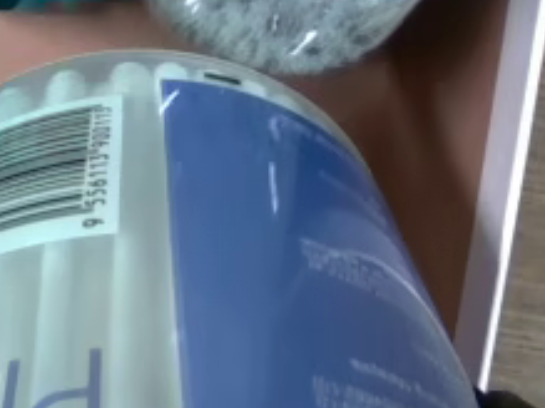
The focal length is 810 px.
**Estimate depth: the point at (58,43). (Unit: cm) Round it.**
It's roughly 20 cm from the lens.

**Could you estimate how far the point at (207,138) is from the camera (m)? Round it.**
0.09 m or so.

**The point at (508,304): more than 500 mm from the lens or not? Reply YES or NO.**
NO.

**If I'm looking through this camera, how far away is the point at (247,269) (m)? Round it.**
It's 0.08 m away.

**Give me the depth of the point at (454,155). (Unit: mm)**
About 143 mm.

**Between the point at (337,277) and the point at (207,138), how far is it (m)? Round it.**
Roughly 0.02 m.

